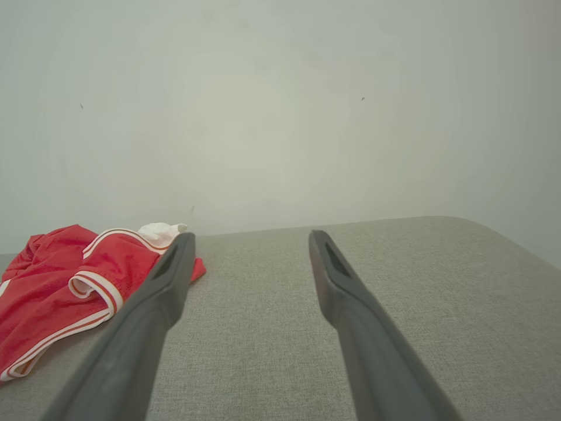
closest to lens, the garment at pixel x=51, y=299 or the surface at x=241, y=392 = The surface at x=241, y=392
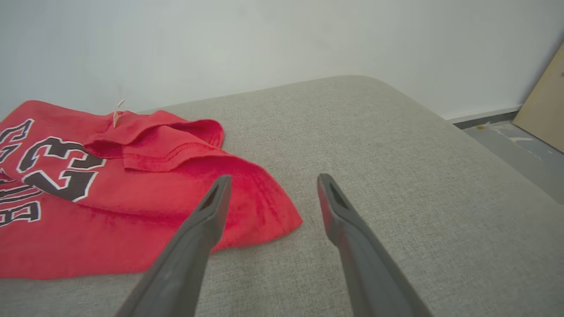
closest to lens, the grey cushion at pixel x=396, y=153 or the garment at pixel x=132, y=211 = The garment
